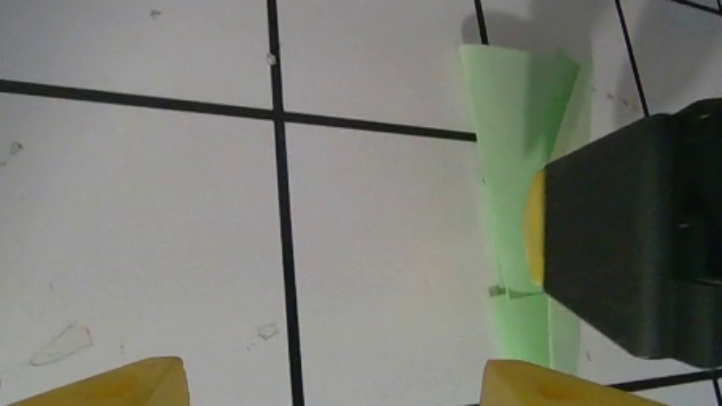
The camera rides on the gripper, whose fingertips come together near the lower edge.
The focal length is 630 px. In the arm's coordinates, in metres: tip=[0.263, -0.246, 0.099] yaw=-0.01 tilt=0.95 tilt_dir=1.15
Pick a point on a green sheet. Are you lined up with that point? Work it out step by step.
Green sheet: at (529, 97)
Where the gripper would land if it went straight down: (165, 399)
Error right in the image ≈ 0.147 m
Error up in the image ≈ 0.123 m
Image right, in the arm's axes = (cos(yaw), sin(yaw)) = (cos(-0.01), sin(-0.01)) = (1.000, -0.010)
Image up, in the arm's axes = (-sin(yaw), cos(yaw)) = (0.010, 1.000)
Move = error right × image right + error up × image up = 0.147 × (1.000, -0.010) + 0.123 × (0.010, 1.000) = (0.148, 0.122) m
Target = tip + move = (0.263, -0.246) + (0.148, 0.122) = (0.411, -0.124) m
Length of the move = √(0.148² + 0.122²) = 0.192 m
Lined up (within 0.02 m)? 0.192 ≥ 0.02, so no
